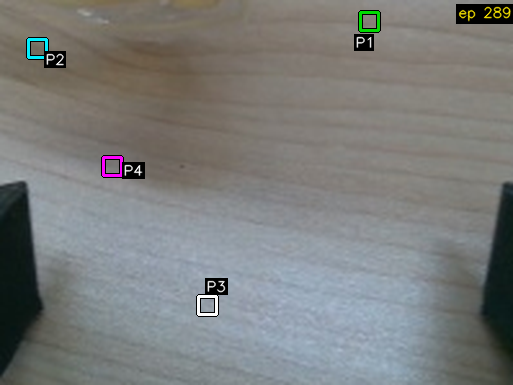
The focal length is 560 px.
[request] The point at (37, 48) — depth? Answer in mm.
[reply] 126
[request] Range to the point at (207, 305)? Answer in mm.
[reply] 103
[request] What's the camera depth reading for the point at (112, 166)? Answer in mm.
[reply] 114
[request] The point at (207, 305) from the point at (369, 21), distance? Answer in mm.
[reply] 79
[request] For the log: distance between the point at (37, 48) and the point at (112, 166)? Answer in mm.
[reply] 38
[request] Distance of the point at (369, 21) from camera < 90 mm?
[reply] Nope
